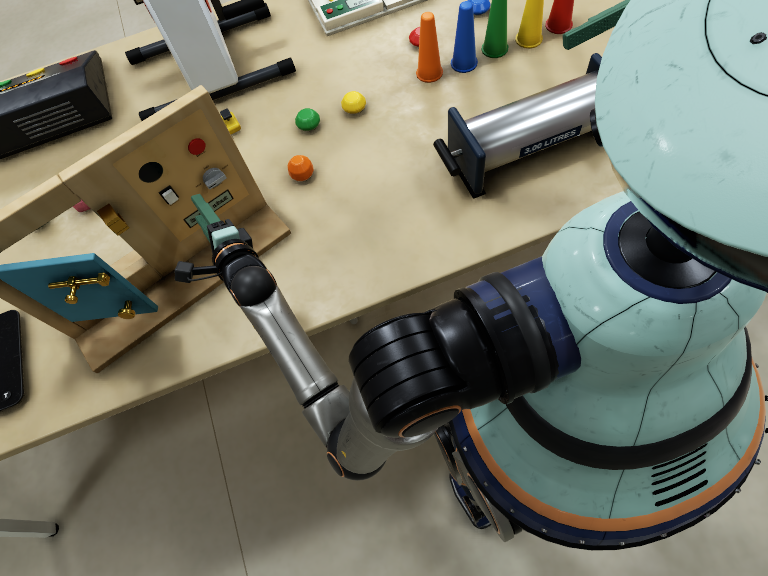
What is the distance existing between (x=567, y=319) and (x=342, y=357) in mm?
1401

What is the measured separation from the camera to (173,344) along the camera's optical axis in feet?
3.40

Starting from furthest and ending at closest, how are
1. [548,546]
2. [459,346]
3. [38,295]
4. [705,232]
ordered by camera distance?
[548,546] > [38,295] > [459,346] > [705,232]

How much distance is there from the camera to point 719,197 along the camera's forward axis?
0.23m

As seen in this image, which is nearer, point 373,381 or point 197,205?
point 373,381

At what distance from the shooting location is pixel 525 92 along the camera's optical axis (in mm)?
1234

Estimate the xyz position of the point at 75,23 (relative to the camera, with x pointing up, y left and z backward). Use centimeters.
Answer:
(144.9, 169.0, -282.8)

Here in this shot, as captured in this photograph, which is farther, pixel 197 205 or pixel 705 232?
pixel 197 205

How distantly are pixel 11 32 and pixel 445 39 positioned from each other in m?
2.79

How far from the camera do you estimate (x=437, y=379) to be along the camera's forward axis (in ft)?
1.43

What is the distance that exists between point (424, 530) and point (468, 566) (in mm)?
153

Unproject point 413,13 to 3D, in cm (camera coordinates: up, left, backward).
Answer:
(74.8, -8.0, -140.6)

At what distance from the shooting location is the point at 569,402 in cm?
50.6

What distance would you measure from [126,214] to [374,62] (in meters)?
0.75

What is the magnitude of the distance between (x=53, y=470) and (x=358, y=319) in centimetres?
113.6

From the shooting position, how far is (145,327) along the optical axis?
104.1 centimetres

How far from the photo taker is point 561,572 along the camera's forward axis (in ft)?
4.72

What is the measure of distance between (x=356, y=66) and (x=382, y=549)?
1.35 m

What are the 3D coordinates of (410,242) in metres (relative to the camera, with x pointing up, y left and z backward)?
(0.095, -0.056, -1.083)

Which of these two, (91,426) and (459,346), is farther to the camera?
(91,426)

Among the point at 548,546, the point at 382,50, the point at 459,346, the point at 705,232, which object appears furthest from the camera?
the point at 548,546

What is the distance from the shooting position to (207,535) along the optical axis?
1.58 m

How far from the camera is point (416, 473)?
1597mm
